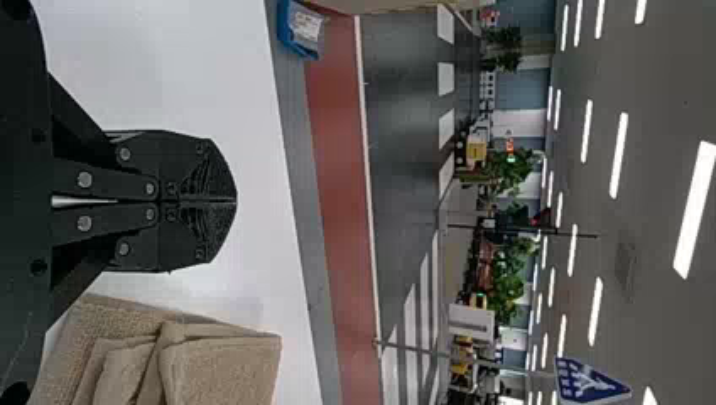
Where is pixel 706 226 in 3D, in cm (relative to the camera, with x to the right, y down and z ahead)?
(293.6, 21.9, 305.2)

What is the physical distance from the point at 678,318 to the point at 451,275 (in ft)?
16.81

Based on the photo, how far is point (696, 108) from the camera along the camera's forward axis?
10.950 feet

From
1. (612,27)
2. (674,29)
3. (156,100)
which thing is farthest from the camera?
(612,27)

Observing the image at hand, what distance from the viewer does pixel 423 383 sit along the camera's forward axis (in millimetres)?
5957

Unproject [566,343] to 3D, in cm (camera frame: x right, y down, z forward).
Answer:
(467.1, 319.7, 812.9)

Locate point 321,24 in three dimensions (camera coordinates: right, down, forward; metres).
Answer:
(-0.190, -0.919, 1.893)

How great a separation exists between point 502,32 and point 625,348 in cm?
1164.2

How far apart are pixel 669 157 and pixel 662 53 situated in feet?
4.23

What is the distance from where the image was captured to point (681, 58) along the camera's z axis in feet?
12.06

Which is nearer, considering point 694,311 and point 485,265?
point 694,311

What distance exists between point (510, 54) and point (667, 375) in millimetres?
12122

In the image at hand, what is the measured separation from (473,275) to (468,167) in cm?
399.7

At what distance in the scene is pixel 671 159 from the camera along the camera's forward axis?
3787 mm

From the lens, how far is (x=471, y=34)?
10.90 m

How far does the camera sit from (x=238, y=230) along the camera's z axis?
1.247ft

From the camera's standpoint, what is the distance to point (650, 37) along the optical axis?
4.49 meters

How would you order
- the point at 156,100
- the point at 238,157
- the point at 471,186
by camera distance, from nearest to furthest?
the point at 156,100, the point at 238,157, the point at 471,186

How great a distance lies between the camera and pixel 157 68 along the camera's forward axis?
11.07 inches

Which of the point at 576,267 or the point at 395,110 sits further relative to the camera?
the point at 576,267

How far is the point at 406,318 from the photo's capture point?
4726 mm

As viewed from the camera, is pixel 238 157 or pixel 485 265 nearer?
pixel 238 157

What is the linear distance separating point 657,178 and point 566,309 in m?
5.32
